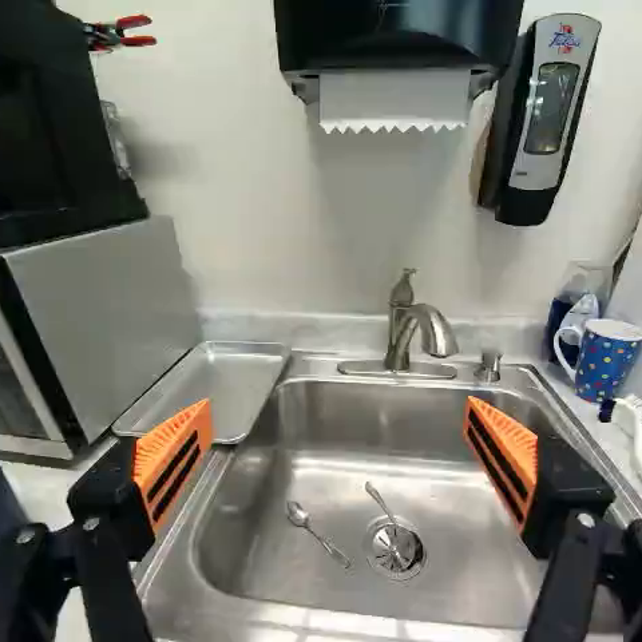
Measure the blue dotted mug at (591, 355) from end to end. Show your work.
True size ≈ 14.0 cm
Endpoints: (575, 388), (609, 320)
Size in the image = √((609 − 575)² + (388 − 320)²) = 76 px
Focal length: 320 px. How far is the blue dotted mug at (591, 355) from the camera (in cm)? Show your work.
Distance from the camera = focal length × true size ÷ size in the image = 320 × 14.0 ÷ 76 = 58.9 cm
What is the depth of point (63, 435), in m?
0.44
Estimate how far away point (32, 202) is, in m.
0.45
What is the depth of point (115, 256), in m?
0.51
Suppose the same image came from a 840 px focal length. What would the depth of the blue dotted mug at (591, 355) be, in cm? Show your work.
Distance from the camera = focal length × true size ÷ size in the image = 840 × 14.0 ÷ 76 = 154.7 cm
